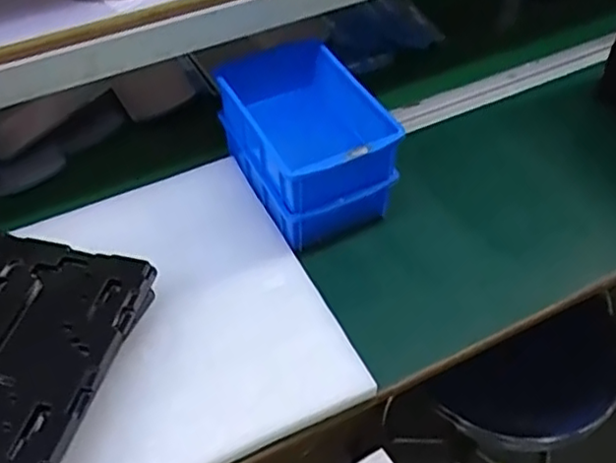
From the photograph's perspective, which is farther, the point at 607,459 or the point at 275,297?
the point at 607,459

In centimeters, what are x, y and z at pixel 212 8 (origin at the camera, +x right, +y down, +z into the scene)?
(-9.0, -20.8, 61.3)

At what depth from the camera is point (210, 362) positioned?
0.604 m

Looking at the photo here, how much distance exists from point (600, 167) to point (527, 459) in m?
0.613

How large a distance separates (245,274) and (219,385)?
0.393 feet

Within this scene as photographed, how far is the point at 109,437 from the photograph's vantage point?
0.551m

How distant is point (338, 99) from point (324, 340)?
255 millimetres

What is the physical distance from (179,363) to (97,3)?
33.2 cm

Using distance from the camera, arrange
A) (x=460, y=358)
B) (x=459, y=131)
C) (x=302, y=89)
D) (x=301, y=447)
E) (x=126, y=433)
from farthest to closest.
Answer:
1. (x=301, y=447)
2. (x=459, y=131)
3. (x=302, y=89)
4. (x=460, y=358)
5. (x=126, y=433)

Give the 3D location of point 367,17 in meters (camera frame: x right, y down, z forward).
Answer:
(0.079, -0.284, 0.870)

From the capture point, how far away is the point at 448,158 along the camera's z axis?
79.3cm

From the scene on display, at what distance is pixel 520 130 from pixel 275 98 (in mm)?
310

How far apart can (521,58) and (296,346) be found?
0.553m

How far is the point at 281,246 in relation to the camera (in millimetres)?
678

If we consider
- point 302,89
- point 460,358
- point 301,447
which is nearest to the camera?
point 460,358

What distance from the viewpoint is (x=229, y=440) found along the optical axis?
0.546m

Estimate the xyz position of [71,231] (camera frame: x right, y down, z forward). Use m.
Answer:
(-0.254, -0.001, 0.703)

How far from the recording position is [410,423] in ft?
3.890

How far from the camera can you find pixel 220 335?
62.0 centimetres

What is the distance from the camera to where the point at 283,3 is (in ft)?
2.149

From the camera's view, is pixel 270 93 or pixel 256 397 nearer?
pixel 256 397

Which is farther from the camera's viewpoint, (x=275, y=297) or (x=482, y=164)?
(x=482, y=164)

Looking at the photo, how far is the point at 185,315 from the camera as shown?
63.6cm
